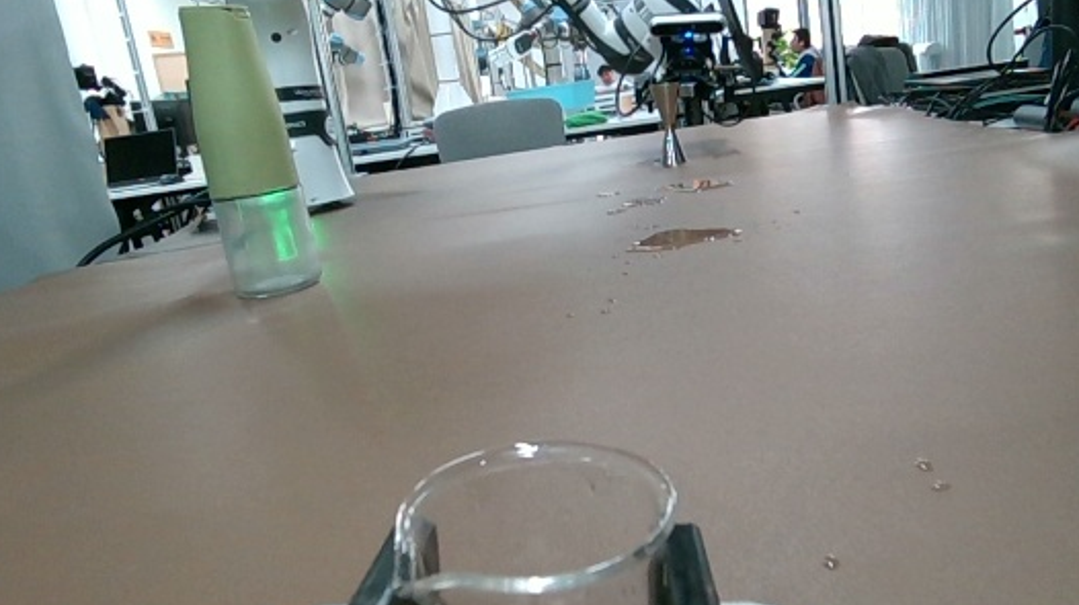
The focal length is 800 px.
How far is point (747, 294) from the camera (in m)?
0.467
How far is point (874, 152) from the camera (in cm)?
98.7
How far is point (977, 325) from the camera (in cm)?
36.3
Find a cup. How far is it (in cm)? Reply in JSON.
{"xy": [528, 544], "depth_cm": 16.2}
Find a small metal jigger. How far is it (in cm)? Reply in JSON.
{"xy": [665, 93], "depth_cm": 113.6}
